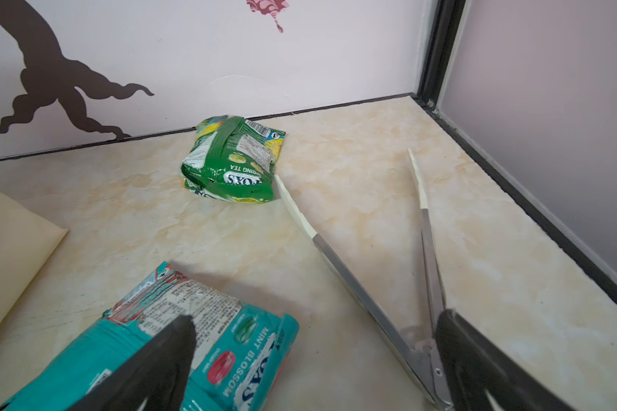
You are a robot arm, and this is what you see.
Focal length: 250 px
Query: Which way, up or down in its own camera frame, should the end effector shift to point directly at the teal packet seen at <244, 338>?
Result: Down
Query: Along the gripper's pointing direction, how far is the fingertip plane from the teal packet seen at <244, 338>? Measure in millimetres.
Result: 46 mm
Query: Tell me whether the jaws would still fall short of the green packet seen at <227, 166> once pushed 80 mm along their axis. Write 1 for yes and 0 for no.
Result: 1
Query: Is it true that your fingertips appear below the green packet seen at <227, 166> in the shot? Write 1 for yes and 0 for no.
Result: 1
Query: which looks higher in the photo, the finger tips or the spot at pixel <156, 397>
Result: The finger tips
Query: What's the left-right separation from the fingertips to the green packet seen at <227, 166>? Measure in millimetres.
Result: 99 mm to the left
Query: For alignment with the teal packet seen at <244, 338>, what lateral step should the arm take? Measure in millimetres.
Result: 50 mm to the left
